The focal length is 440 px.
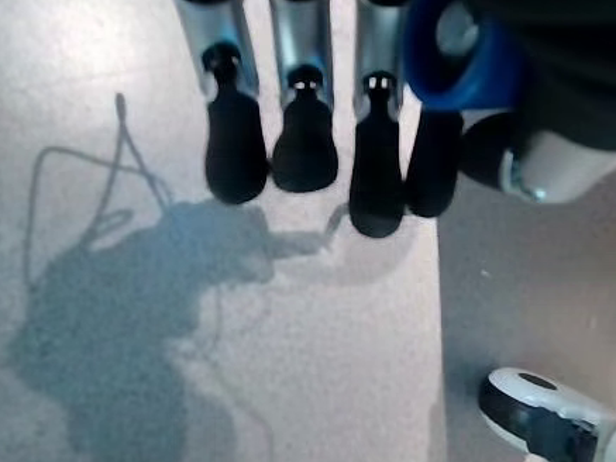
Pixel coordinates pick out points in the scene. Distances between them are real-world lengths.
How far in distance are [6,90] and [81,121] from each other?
1.93 inches

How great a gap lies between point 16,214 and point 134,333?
12.6 cm

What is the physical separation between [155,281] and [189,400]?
11.5cm

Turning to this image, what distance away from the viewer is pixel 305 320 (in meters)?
0.451

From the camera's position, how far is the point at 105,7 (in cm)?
36.7

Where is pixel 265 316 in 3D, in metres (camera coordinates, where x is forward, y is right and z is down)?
(0.434, -0.041, 0.082)

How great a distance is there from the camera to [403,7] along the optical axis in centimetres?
10.4

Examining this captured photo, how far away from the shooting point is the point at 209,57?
0.114 m

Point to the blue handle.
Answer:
[460,57]

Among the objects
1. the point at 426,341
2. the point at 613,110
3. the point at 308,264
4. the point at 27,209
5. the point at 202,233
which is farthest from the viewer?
the point at 426,341

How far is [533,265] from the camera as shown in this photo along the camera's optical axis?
1.871 ft

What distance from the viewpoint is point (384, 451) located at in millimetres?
499

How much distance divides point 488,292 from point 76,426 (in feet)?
1.495

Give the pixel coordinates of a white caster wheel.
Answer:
(550, 417)

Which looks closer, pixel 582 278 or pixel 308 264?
pixel 308 264

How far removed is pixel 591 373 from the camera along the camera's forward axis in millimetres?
630

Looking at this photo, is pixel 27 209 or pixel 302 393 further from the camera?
pixel 302 393

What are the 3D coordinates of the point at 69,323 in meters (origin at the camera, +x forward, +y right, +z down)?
(0.373, -0.187, 0.073)

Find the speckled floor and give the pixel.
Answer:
(110, 299)

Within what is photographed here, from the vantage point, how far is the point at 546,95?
7.4 cm
